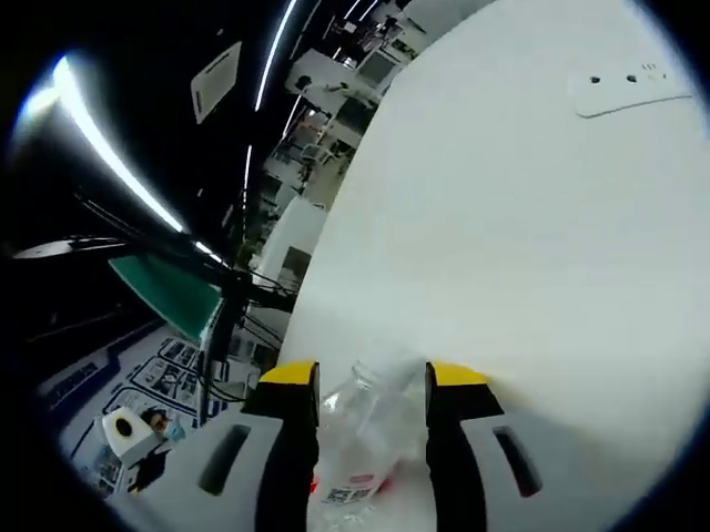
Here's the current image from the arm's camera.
**Question:** which is deeper the surface at (311, 252) or the bottle at (361, 438)
Answer in JSON.
**Answer:** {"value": "surface at (311, 252)"}

**Question:** The surface at (266, 225) and the surface at (535, 321): which is further from the camera? Answer in JSON.
**Answer:** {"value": "surface at (266, 225)"}

**Question:** I need to know if the surface at (434, 80) is closer than 19 centimeters to the camera. Answer in JSON.
**Answer:** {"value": false}

**Question:** Check if the surface at (178, 327) is closer to camera than the table at (533, 244). Answer in JSON.
**Answer:** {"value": false}

**Question:** Under 10 centimeters from the camera, the surface at (499, 82)? Answer in JSON.
**Answer:** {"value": false}

**Question:** How far away from the viewer does the surface at (234, 229) sit in centimeters? Answer in JSON.
**Answer:** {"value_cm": 452.8}

